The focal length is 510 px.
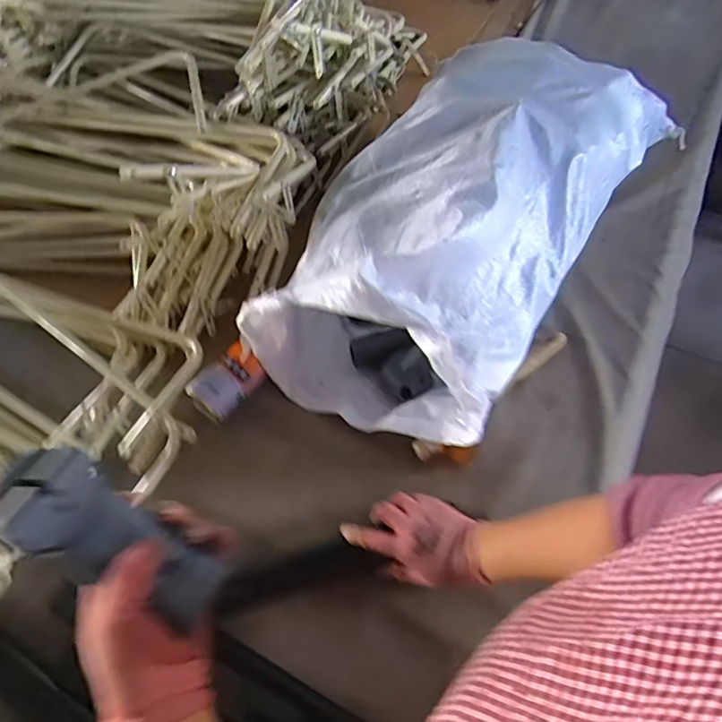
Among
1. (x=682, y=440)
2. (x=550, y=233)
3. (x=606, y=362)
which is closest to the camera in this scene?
(x=550, y=233)

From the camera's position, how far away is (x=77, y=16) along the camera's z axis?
3.357ft

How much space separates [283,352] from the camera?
0.744 meters

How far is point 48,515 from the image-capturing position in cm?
32.9

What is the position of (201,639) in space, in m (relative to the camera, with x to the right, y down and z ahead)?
(-0.111, 0.194, 0.359)

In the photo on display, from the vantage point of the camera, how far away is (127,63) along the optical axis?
3.334 ft

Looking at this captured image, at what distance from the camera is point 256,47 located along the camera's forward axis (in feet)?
2.640

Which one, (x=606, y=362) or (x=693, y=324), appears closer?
(x=606, y=362)

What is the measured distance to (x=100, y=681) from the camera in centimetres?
32.2

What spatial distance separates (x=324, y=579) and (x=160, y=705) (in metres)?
0.302

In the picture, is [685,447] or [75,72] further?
[685,447]

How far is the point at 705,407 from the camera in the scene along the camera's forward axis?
1.574 metres

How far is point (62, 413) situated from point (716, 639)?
80.8 cm

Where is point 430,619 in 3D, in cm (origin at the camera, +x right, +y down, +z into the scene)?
(8.1, 30.1, 59.9)

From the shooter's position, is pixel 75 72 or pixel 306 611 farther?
pixel 75 72

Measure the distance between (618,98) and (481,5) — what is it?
0.848 metres

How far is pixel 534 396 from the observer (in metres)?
0.749

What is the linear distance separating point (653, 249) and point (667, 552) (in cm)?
75.5

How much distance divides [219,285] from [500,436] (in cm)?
48.0

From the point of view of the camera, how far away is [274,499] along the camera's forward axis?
0.694 meters

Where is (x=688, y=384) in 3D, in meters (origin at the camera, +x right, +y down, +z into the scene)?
(1.017, 0.074, 1.598)

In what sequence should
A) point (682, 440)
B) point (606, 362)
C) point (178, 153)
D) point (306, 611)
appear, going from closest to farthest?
point (306, 611)
point (606, 362)
point (178, 153)
point (682, 440)

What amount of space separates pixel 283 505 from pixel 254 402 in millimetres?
152
